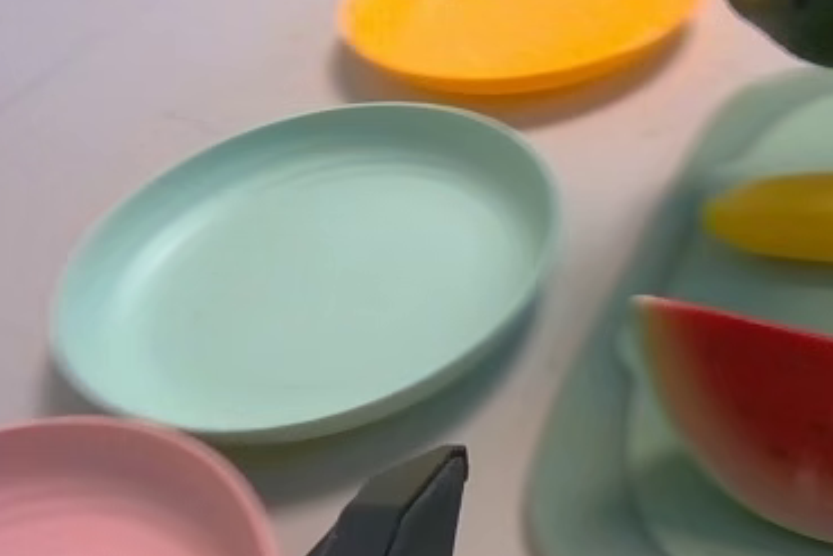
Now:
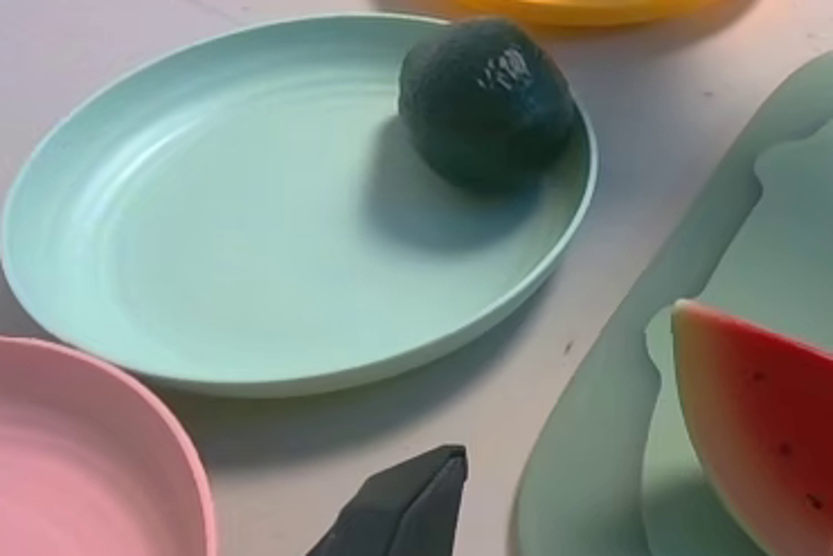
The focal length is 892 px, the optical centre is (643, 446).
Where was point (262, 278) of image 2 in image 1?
[278, 344]
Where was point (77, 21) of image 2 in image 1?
[81, 150]
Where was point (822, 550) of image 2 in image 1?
[790, 493]
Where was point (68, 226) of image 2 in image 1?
[104, 323]
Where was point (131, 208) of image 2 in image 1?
[155, 301]
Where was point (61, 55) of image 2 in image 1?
[72, 181]
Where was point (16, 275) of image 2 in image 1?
[70, 362]
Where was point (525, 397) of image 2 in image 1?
[522, 411]
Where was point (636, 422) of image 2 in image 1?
[620, 417]
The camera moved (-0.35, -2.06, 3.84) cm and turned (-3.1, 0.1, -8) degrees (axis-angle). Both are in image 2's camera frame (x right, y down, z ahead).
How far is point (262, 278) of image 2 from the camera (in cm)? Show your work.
Same point in image 1: (278, 344)
Lens distortion: small
With the camera's turn undone = (278, 344) rotated by (3.1, -0.1, 8) degrees = (294, 244)
Parallax in y = 244 - 278 = -34 px
Pixels from centre = 244 - 446 = -202 px
Depth = (focal length * move down - pixels from centre * move ahead) / parallax = (892 * (-2.06) - (-202) * 3.84) / (-34) = (-1837.52 - (-775.68)) / (-34) = -1061.84 / (-34) = 31.2 cm
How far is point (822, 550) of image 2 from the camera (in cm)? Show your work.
Same point in image 1: (790, 493)
Lens distortion: small
With the camera's turn undone = (790, 493) rotated by (3.1, -0.1, 8) degrees = (784, 465)
Parallax in y = 465 - 550 = -85 px
Pixels from centre = 465 - 446 = 19 px
Depth = (focal length * move down - pixels from centre * move ahead) / parallax = (892 * (-2.06) - 19 * 3.84) / (-85) = (-1837.52 - 72.96) / (-85) = -1910.48 / (-85) = 22.5 cm
